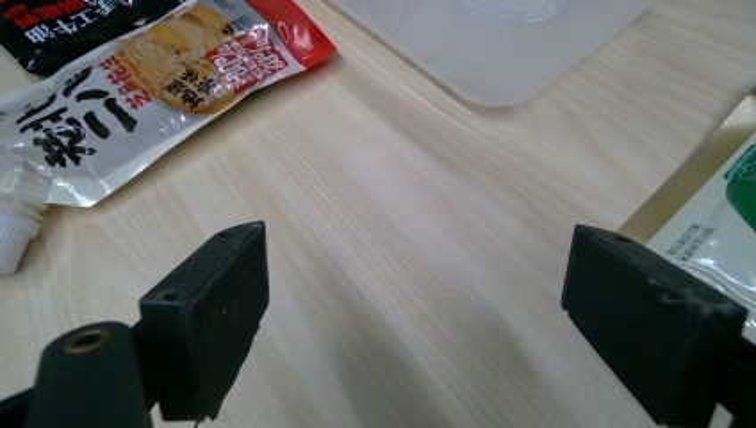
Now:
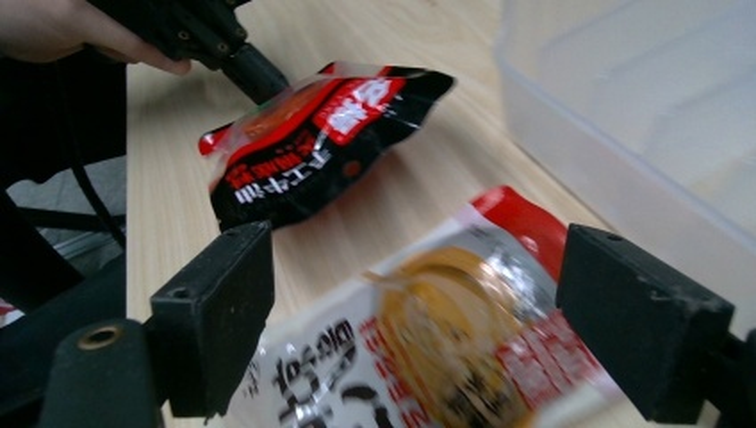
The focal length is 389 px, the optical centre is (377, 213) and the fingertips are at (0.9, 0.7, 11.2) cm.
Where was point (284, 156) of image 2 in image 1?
out of view
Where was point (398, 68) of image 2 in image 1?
out of view
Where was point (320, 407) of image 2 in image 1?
[55, 107]
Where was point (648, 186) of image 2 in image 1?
out of view
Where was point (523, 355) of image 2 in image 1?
[227, 55]
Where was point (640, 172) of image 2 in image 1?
out of view
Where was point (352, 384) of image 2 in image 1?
[86, 90]
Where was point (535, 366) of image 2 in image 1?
[236, 61]
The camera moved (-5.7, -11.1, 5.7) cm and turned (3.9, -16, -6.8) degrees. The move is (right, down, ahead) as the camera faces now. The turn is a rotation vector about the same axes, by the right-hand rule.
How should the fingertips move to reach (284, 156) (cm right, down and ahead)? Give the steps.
Same point in image 1: out of view, so can't triangulate
Depth ~ 17.8 cm
Right of the camera = (x - centre x) * depth / focal length = (284 - 377) * 17.8 / 389 = -4.3 cm
Down from the camera = (y - centre y) * depth / focal length = (156 - 213) * 17.8 / 389 = -2.6 cm
Offset = (right, down, depth) - fingertips = (-4.3, -2.6, 17.8) - (0.9, 0.7, 11.2) = (-5.2, -3.3, 6.6) cm
If I closed now, would that point be between the fingertips? no
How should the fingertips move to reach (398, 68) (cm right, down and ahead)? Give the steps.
Same point in image 1: out of view, so can't triangulate
Depth ~ 19.2 cm
Right of the camera = (x - centre x) * depth / focal length = (398 - 377) * 19.2 / 389 = 1.0 cm
Down from the camera = (y - centre y) * depth / focal length = (68 - 213) * 19.2 / 389 = -7.2 cm
Offset = (right, down, depth) - fingertips = (1.0, -7.2, 19.2) - (0.9, 0.7, 11.2) = (0.1, -7.9, 8.0) cm
If I closed now, would that point be between the fingertips? no
